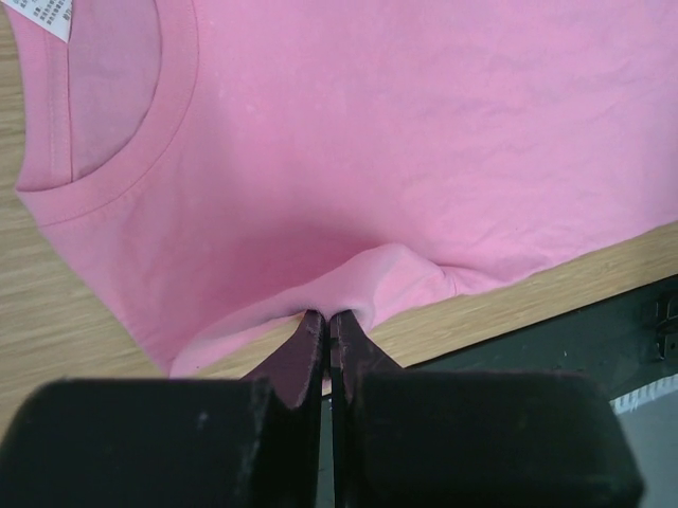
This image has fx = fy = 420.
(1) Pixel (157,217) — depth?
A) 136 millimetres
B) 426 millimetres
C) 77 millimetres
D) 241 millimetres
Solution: D
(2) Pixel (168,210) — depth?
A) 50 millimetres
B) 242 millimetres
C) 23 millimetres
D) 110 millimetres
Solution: B
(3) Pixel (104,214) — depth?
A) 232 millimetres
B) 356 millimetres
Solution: A
